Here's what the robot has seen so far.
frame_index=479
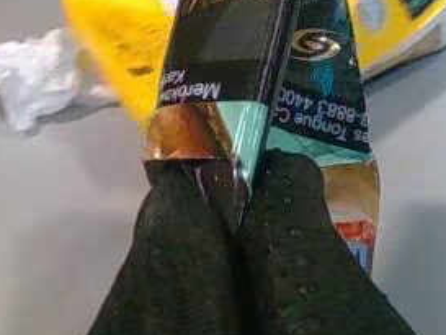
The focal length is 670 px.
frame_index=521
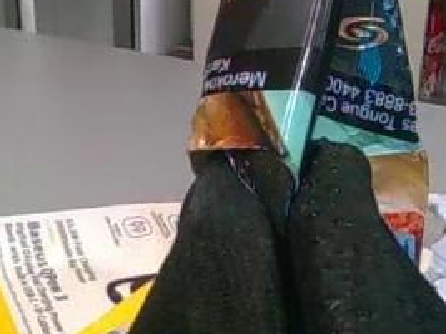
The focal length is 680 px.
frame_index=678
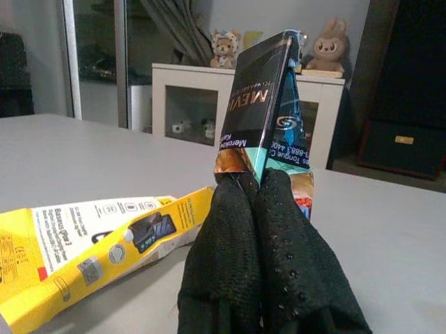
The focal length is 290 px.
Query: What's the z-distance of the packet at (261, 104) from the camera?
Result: 113mm.
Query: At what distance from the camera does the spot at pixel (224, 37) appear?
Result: 1300mm.
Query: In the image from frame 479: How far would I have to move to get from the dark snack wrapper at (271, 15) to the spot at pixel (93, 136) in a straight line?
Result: 167mm.
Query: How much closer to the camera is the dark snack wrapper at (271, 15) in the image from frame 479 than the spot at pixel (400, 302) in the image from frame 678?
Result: 155mm.
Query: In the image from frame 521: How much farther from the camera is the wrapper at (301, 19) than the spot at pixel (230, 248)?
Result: 23mm.
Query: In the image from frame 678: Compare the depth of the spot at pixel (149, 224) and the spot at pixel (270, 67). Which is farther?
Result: The spot at pixel (149, 224).
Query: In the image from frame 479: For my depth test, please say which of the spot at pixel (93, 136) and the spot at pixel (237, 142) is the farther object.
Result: The spot at pixel (93, 136).
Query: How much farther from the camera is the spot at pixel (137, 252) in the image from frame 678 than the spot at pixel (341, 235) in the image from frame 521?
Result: 163mm.
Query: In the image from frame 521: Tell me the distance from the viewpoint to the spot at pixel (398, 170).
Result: 123mm.
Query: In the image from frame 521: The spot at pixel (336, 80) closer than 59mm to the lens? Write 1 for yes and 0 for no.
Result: 0
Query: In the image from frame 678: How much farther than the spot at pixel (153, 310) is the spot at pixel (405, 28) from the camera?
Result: 640mm.
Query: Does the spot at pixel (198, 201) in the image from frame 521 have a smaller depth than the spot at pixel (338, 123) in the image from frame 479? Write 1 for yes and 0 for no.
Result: 1
